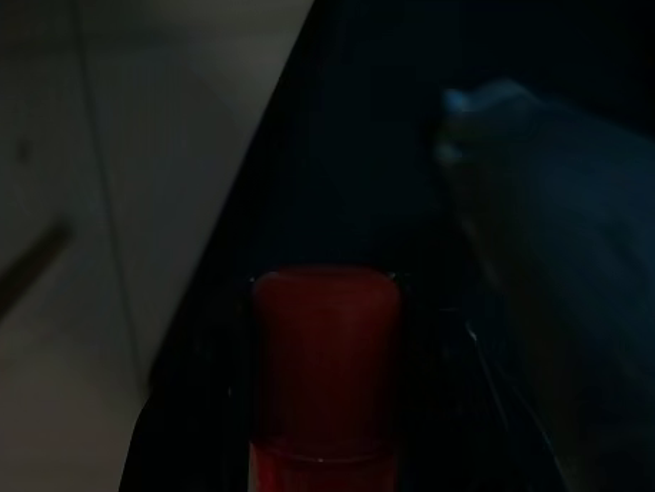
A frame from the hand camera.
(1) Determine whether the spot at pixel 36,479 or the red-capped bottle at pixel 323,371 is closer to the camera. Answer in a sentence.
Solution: Weighing the spot at pixel 36,479 against the red-capped bottle at pixel 323,371 for camera distance, the nearer is the red-capped bottle at pixel 323,371.
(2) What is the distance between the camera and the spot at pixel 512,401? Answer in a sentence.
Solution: As far as I can tell, the spot at pixel 512,401 is 0.074 m from the camera.
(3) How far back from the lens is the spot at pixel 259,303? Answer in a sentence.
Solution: Relative to the camera, the spot at pixel 259,303 sits at a depth of 0.095 m.
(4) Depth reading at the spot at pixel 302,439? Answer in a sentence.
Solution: The spot at pixel 302,439 has a depth from the camera of 0.092 m.
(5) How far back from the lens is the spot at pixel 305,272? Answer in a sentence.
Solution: Measured from the camera, the spot at pixel 305,272 is 0.096 m away.
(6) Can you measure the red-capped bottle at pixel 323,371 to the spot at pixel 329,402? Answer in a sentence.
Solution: Measured point to point, the red-capped bottle at pixel 323,371 and the spot at pixel 329,402 are 0.005 m apart.
